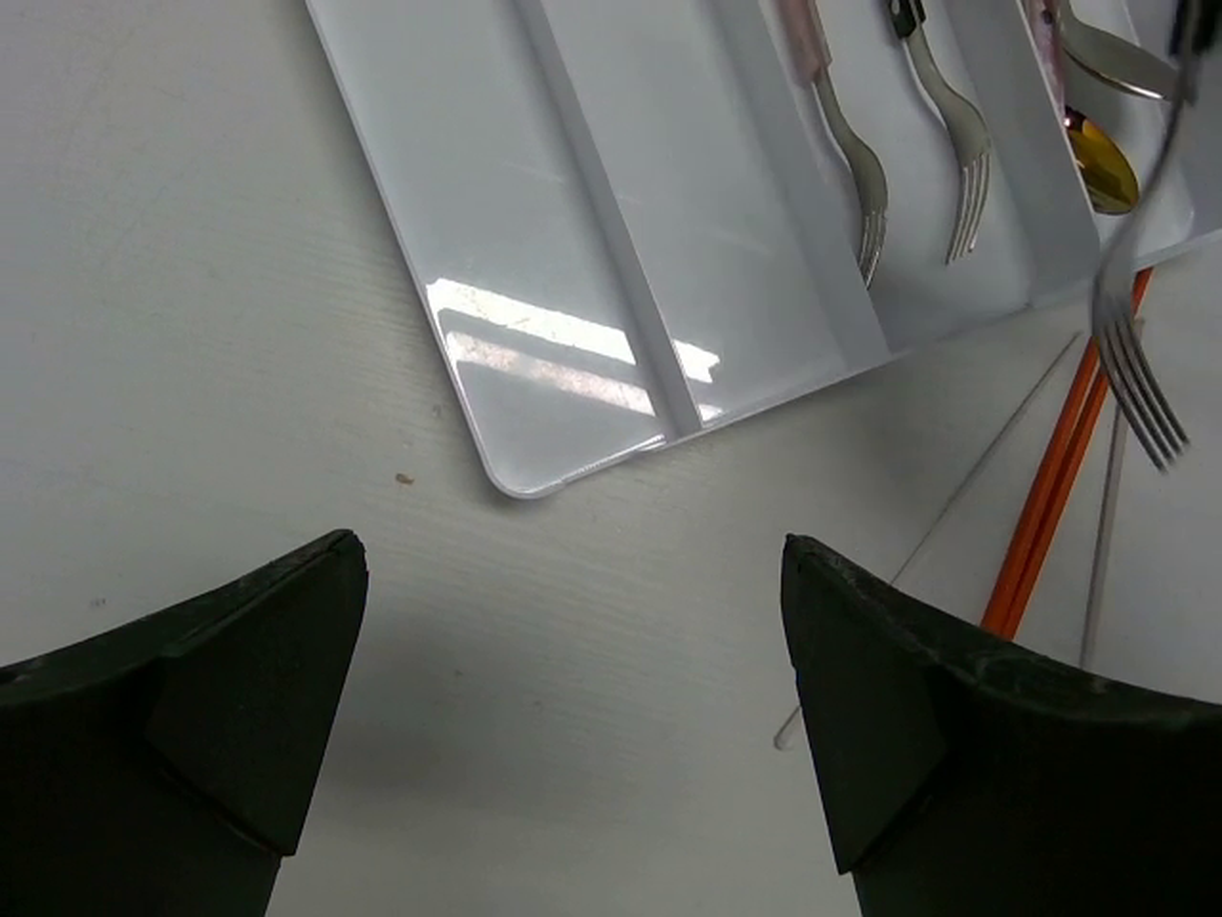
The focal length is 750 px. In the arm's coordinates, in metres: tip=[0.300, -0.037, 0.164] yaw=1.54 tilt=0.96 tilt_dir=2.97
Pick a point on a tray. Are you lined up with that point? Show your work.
Tray: pixel (613, 180)
Spot straight below the gripper: (511, 529)
Gap right in the image: about 0.040 m
Gap up in the image: about 0.142 m
Image right, in the arm's axes = (cos(yaw), sin(yaw)) = (cos(1.54), sin(1.54)) = (0.031, 1.000)
Image up, in the arm's axes = (-sin(yaw), cos(yaw)) = (-1.000, 0.031)
Move = gap right * image right + gap up * image up = 0.040 * (0.031, 1.000) + 0.142 * (-1.000, 0.031) = (-0.141, 0.044) m
Target = tip + move = (0.300, -0.037) + (-0.141, 0.044) = (0.159, 0.007) m
Length of the move = sqrt((-0.141)^2 + 0.044^2) = 0.148 m
Lined up (within 0.02 m)? 0.148 >= 0.02, so no
